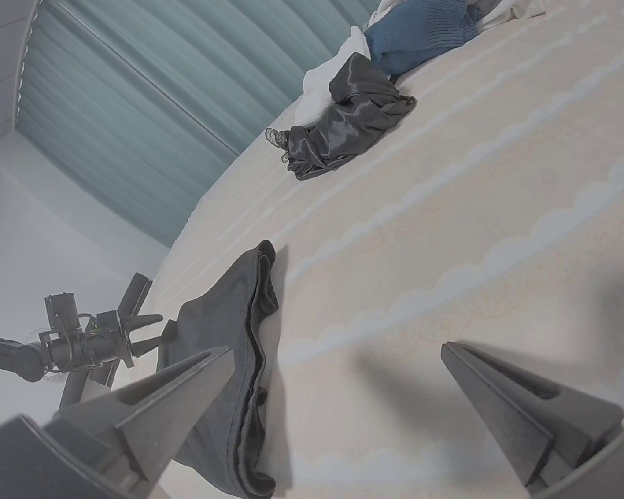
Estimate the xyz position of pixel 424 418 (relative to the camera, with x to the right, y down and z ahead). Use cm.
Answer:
(4.8, 7.6, 8.1)

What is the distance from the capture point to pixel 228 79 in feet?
4.064

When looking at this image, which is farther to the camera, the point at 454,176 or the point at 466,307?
the point at 454,176

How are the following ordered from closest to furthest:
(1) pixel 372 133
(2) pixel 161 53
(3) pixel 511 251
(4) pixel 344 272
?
(3) pixel 511 251 → (4) pixel 344 272 → (1) pixel 372 133 → (2) pixel 161 53

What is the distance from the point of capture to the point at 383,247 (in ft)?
0.504

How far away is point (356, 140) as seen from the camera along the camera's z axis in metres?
0.234

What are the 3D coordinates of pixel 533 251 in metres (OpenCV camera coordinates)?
(0.104, 0.003, 0.079)

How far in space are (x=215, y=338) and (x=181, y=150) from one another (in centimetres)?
191.4

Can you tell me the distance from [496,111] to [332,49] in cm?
145.4

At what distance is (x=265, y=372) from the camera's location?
0.172m

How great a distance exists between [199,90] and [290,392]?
1.810m

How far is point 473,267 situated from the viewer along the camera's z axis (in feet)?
0.330

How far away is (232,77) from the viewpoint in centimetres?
123.1

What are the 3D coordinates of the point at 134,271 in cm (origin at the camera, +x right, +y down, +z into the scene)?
(-194.2, 26.4, 215.4)

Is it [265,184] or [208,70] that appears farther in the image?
[208,70]

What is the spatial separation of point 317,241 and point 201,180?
1.985m

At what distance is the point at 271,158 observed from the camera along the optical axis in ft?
1.838

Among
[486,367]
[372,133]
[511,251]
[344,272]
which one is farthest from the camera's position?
[372,133]

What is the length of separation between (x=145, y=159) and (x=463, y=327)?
7.667 feet

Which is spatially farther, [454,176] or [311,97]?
[311,97]

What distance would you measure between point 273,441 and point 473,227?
0.185 metres

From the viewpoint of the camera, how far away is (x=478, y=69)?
0.168m

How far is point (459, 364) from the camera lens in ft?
0.237
